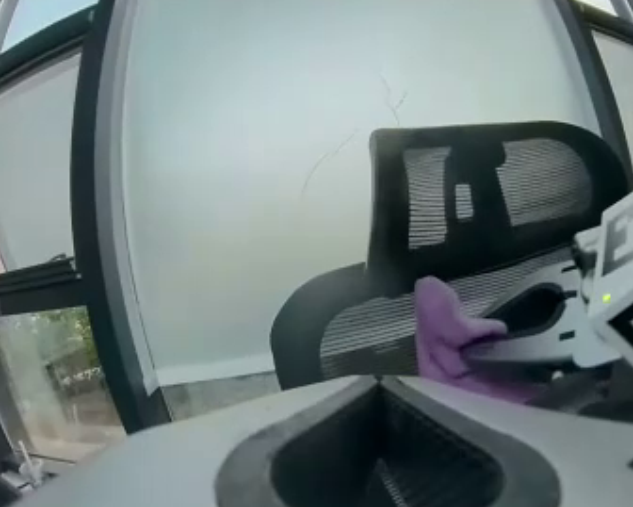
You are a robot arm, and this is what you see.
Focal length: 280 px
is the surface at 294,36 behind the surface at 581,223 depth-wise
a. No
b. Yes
b.
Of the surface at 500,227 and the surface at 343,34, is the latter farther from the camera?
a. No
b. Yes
b.
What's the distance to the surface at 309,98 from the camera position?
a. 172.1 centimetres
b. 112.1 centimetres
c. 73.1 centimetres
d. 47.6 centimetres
c.
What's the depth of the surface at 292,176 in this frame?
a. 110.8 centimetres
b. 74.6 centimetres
b.
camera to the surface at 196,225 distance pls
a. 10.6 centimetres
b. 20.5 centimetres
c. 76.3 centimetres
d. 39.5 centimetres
c.
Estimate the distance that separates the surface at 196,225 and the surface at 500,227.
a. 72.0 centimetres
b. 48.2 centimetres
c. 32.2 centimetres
a.
